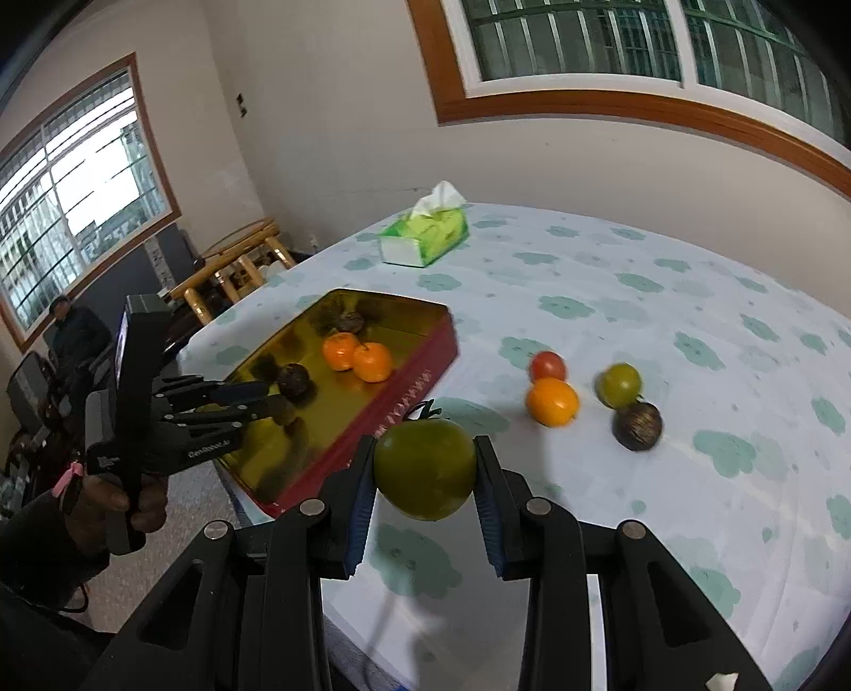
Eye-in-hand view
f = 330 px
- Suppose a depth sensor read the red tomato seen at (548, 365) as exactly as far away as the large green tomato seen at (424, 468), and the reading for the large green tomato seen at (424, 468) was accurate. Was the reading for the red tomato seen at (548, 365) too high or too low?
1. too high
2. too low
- 2
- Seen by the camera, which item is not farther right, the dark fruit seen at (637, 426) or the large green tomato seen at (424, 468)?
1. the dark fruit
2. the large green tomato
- 2
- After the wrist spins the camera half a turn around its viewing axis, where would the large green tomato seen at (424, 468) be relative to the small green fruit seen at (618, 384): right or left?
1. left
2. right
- 2
